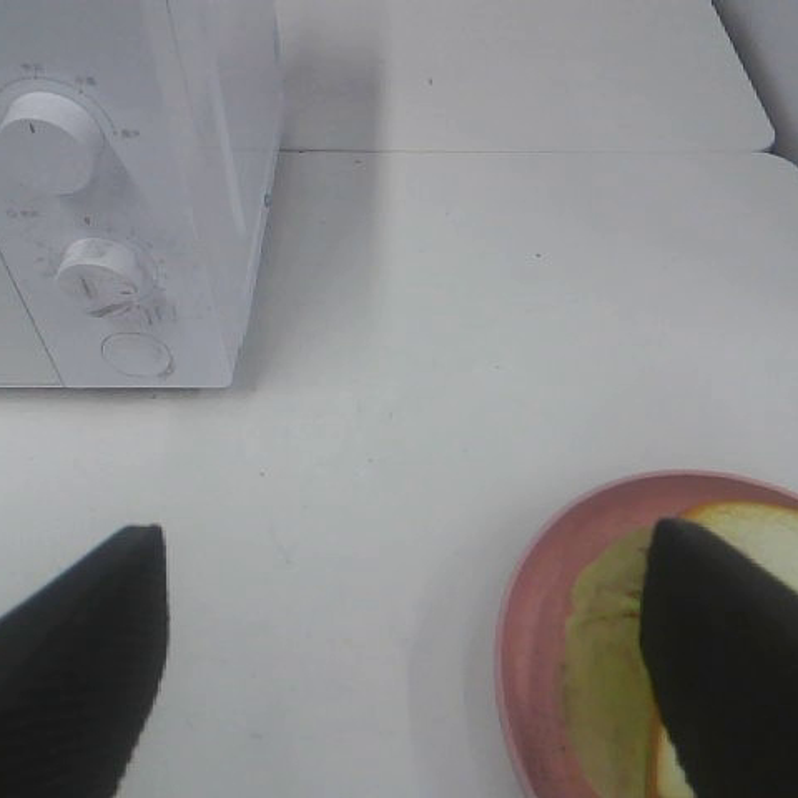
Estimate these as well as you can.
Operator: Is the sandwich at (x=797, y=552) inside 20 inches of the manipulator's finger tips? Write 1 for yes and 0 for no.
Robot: 1
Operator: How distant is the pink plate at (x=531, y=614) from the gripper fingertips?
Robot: The distance separating the pink plate at (x=531, y=614) from the fingertips is 11.0 inches.
